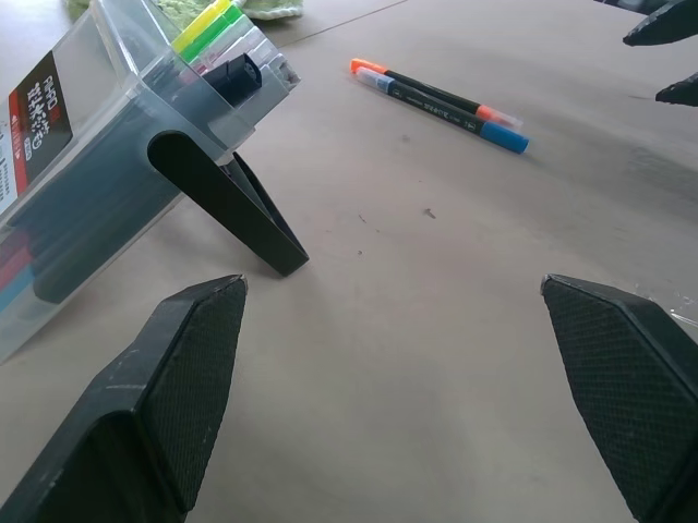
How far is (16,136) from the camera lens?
0.165 meters

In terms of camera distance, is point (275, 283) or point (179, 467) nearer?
point (179, 467)

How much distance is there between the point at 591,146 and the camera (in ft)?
1.029

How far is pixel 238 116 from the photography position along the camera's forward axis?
0.135 meters

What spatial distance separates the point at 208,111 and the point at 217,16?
0.106 feet

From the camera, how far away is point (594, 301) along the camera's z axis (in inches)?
3.17

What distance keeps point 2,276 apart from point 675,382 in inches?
7.18

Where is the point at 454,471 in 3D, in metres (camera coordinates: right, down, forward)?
(0.034, 0.068, 0.139)

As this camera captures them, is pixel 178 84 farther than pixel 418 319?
No

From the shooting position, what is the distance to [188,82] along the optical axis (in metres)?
0.123

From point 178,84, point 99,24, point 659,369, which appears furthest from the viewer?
point 99,24

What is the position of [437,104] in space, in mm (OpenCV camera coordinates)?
(64, -116, 313)

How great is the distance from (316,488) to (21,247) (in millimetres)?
122

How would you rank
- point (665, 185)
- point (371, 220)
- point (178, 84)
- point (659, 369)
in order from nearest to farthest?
point (659, 369) → point (178, 84) → point (371, 220) → point (665, 185)

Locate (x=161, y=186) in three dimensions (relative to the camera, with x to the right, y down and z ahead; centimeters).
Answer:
(-6.1, -2.5, 13.8)

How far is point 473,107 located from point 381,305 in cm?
19.2

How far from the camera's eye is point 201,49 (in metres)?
0.134

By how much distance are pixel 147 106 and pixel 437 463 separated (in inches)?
5.60

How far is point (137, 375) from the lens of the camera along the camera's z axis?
0.060 meters

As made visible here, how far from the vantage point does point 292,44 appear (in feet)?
1.251

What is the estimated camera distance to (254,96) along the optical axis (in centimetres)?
13.4

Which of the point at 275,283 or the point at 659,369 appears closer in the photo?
the point at 659,369

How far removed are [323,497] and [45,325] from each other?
12.6cm
